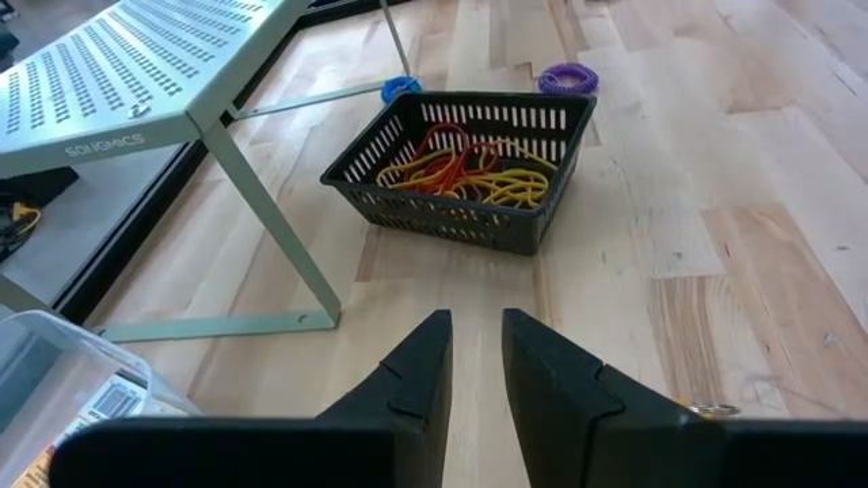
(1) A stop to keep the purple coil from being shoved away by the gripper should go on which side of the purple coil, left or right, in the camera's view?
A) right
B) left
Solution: A
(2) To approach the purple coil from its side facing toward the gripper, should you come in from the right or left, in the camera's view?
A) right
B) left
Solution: B
